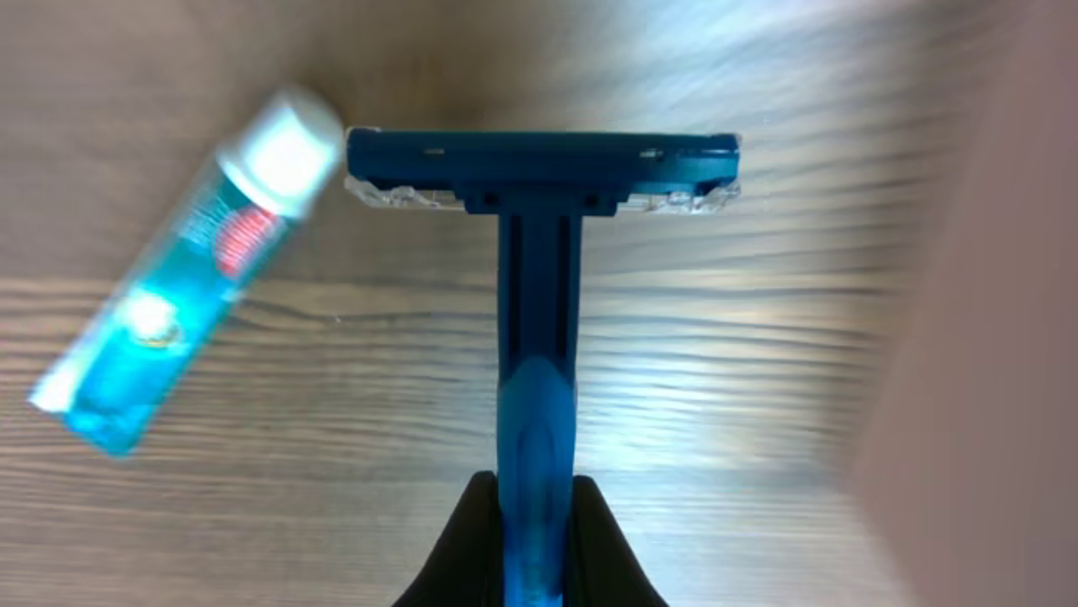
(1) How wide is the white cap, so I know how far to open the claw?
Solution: roughly 3.3 cm
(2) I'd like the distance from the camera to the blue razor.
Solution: Estimated at 6.6 cm.
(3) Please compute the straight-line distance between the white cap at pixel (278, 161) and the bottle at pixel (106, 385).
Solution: They're about 10.6 cm apart.
